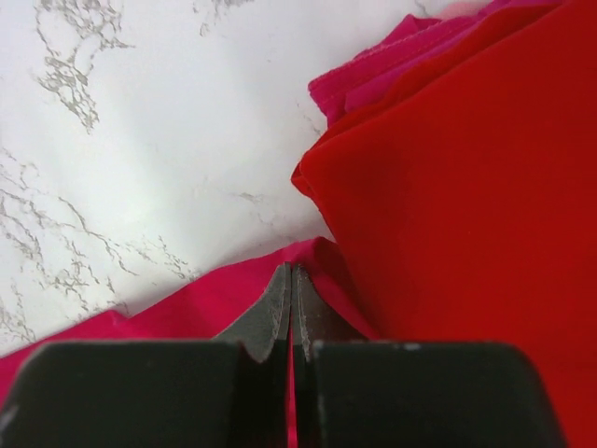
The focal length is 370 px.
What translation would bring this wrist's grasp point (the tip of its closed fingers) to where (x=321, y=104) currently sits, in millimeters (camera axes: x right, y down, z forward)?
(12, -71, 2)

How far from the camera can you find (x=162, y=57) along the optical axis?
0.199 metres

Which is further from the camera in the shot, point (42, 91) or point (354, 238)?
point (42, 91)

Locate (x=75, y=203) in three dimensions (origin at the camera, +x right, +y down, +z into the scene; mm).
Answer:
(-136, -13, 221)

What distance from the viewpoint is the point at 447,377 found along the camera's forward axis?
3.2 centimetres

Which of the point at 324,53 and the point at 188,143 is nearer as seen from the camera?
the point at 324,53

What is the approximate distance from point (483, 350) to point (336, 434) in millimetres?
16

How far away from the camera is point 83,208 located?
220 millimetres

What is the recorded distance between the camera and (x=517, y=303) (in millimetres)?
111

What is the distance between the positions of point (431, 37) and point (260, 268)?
0.421ft

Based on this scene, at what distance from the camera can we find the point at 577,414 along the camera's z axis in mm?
109

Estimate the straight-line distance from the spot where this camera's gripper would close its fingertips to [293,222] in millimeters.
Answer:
47

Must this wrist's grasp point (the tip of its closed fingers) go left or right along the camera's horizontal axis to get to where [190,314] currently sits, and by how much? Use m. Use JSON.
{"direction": "left", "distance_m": 0.058}

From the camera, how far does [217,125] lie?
0.195 m

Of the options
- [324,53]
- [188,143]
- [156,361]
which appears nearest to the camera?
[156,361]

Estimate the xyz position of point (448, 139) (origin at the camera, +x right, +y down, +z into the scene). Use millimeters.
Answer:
(45, -25, 108)

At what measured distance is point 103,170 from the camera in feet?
0.704

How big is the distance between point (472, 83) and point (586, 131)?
33mm

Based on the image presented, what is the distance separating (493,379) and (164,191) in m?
0.200

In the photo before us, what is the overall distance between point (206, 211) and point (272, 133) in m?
0.056

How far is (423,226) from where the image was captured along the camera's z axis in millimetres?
113

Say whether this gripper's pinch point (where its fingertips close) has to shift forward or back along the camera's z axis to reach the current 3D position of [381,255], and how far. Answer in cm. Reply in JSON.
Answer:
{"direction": "back", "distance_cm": 3.1}

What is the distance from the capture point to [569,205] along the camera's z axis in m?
0.103

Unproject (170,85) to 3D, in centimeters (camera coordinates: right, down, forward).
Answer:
(-7.0, -7.7, 19.9)

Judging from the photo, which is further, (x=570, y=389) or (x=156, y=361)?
(x=570, y=389)

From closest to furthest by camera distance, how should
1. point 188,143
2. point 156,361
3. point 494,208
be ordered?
1. point 156,361
2. point 494,208
3. point 188,143

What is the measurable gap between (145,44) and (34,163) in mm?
104
